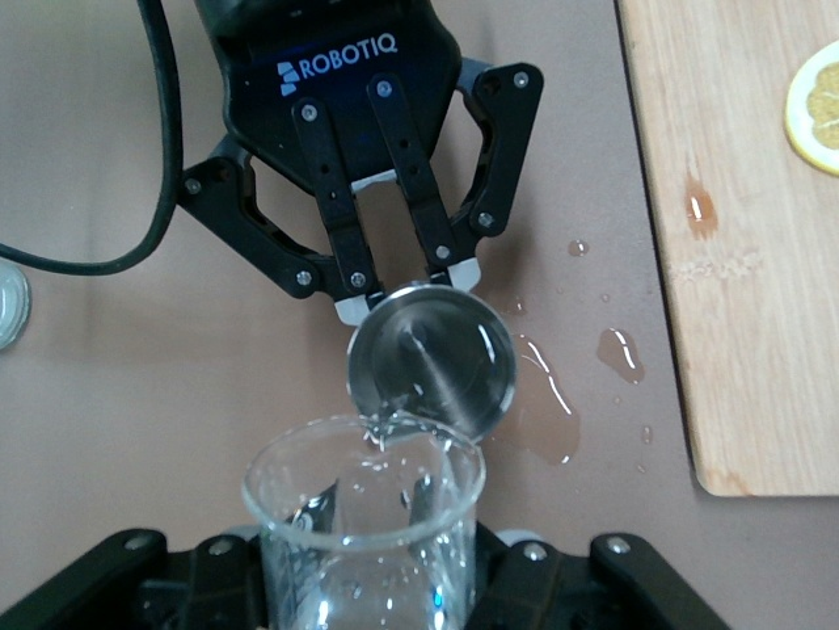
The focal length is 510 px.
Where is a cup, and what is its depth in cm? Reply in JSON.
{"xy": [362, 502], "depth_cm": 14.0}
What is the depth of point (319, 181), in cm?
16.6
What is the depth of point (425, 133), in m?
0.169
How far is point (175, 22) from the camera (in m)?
0.379
